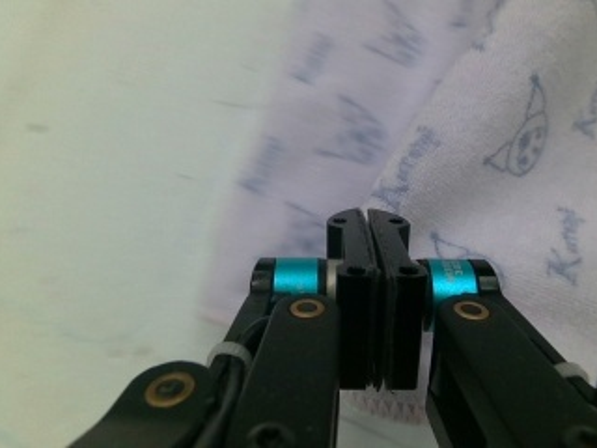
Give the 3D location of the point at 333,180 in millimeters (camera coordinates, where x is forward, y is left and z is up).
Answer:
(185, -16, 20)

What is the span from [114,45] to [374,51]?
0.482ft

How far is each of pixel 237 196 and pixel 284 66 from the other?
0.07m

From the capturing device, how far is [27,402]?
0.20m

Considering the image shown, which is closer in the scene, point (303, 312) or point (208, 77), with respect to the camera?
point (303, 312)

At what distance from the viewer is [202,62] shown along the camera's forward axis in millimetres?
218

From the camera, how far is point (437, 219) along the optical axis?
0.15 meters

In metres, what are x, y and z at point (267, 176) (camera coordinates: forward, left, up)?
(0.193, 0.014, 0.022)

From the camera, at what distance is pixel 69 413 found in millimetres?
190

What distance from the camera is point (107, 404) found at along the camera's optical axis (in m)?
0.19

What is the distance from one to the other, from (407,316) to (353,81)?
0.472 ft

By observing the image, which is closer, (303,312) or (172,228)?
(303,312)

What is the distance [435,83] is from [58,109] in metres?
0.20

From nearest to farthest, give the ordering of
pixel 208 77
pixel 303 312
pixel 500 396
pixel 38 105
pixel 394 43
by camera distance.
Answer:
pixel 500 396 → pixel 303 312 → pixel 394 43 → pixel 208 77 → pixel 38 105

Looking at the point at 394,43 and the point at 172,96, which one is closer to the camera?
the point at 394,43

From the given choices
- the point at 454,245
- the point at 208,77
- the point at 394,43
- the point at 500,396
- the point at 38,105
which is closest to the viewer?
the point at 500,396

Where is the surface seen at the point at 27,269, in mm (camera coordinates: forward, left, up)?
(214, 137, -23)

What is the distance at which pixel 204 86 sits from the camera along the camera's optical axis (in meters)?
0.21

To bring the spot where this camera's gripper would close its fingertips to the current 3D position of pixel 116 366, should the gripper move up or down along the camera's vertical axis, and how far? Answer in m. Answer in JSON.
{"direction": "down", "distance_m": 0.058}

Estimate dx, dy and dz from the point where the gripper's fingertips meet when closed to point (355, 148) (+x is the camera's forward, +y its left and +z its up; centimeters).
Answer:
(7.3, -0.9, 4.2)

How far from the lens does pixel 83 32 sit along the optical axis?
9.56 inches

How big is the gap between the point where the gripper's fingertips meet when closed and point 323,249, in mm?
66

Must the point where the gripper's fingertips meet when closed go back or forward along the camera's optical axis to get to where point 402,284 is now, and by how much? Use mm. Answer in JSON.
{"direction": "back", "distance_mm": 34}

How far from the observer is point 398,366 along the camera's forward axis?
81 millimetres

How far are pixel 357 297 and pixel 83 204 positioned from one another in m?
0.18

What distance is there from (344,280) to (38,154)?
21.7 centimetres

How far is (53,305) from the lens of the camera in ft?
0.67
